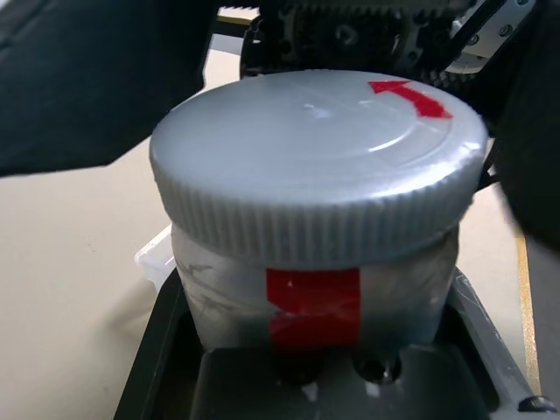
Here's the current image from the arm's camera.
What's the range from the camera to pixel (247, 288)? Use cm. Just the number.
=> 6.3
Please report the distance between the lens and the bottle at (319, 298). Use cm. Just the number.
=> 6.1
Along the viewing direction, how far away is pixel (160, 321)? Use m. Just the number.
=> 0.082
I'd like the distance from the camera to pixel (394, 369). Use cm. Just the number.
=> 6.0
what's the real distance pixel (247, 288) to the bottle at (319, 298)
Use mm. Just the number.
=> 13
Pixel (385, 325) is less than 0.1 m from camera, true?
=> Yes
